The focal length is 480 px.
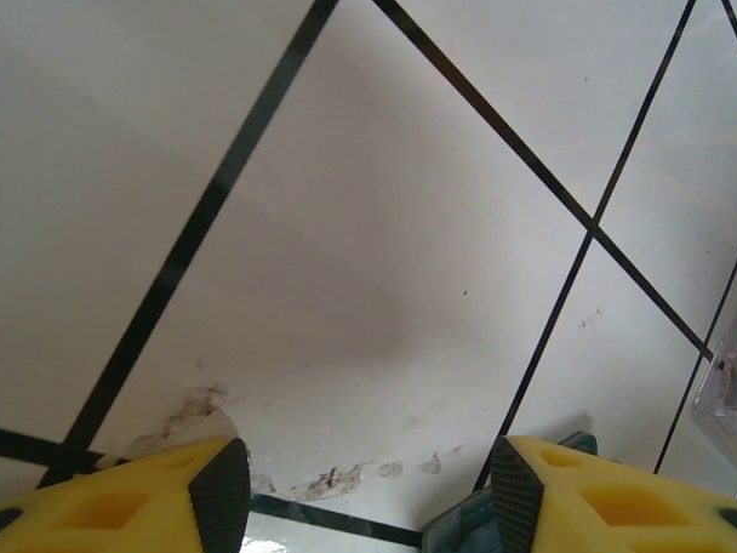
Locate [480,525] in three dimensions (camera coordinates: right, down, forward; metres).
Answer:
(0.030, 0.066, 0.125)

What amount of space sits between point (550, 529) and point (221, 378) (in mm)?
59

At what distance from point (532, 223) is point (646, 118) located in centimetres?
6.1

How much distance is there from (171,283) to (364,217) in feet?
0.131

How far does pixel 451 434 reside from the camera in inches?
4.84

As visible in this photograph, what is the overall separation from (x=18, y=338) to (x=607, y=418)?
169 mm

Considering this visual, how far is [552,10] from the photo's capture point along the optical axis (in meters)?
0.122

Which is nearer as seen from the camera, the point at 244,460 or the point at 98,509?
the point at 98,509

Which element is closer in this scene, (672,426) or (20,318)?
(20,318)

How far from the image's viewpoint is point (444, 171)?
0.360 ft

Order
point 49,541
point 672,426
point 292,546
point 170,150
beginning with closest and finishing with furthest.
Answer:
point 49,541 < point 170,150 < point 292,546 < point 672,426

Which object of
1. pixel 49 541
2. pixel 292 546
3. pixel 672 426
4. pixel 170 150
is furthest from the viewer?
pixel 672 426

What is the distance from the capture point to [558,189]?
133 mm

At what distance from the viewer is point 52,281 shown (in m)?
0.071

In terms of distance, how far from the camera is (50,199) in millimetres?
70

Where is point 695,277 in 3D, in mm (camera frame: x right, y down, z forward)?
(125, 0, 184)

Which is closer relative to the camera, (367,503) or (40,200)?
(40,200)

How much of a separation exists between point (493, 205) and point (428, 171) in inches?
0.89

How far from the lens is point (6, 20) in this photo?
0.211 feet

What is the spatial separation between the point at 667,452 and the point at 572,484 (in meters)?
0.159

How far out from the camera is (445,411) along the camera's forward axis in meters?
0.120

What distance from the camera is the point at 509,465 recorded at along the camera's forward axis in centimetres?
8.5

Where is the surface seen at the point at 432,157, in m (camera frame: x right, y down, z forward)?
(0.014, -0.027, 0.107)
